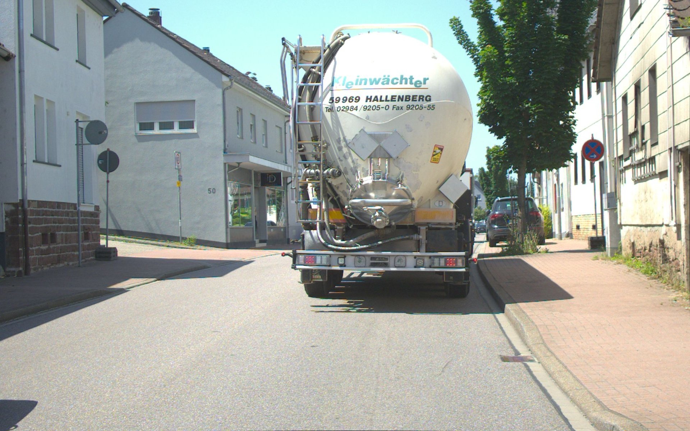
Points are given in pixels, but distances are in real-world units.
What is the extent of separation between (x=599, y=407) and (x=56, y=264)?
67.7 feet

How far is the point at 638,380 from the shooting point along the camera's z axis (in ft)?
32.8

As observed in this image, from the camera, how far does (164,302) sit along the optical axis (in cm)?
1933

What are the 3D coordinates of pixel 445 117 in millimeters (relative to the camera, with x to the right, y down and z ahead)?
(1333, -1210, 16037)

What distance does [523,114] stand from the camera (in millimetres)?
29449

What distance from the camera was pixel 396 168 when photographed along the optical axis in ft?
52.3

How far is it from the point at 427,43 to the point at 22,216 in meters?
12.6

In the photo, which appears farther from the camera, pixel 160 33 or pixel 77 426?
pixel 160 33

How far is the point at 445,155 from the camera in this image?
16210 mm

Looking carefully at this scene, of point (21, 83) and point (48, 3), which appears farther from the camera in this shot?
point (48, 3)

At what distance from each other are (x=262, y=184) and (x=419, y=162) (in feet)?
126

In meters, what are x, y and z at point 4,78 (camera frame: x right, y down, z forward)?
(-7.06, -2.74, 25.69)

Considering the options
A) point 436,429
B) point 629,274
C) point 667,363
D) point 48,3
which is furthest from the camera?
point 48,3

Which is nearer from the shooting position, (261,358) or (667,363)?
(667,363)

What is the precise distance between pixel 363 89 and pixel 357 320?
301cm

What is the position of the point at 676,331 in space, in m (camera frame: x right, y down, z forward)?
(3.50, 1.26, 12.94)

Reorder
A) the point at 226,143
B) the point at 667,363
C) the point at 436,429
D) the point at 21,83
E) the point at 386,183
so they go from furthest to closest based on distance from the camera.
the point at 226,143 > the point at 21,83 > the point at 386,183 > the point at 667,363 > the point at 436,429

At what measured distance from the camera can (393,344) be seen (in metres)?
13.0

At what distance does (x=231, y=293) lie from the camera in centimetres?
2043

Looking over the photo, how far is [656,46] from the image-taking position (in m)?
20.4

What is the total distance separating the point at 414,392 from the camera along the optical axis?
973cm

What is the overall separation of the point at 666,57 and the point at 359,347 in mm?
8840

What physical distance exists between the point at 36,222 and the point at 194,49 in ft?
76.1
